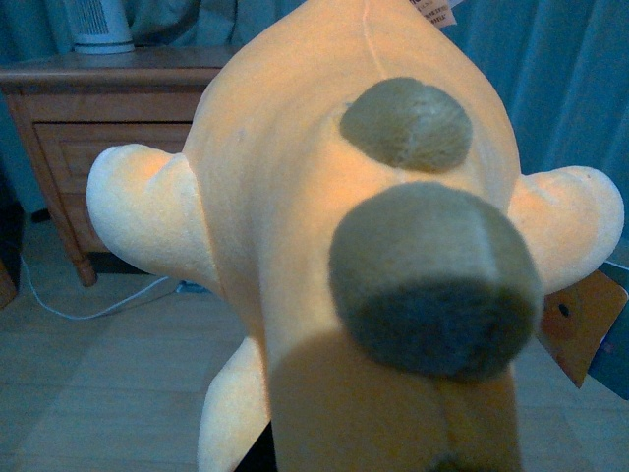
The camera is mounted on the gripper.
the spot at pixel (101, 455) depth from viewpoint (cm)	62
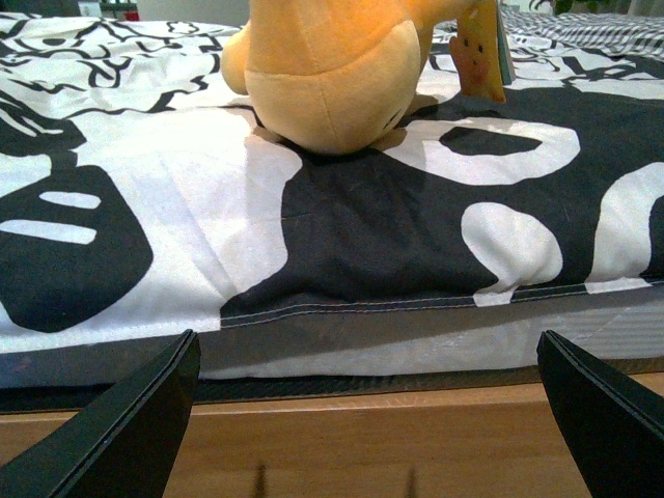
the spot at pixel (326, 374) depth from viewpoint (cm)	22
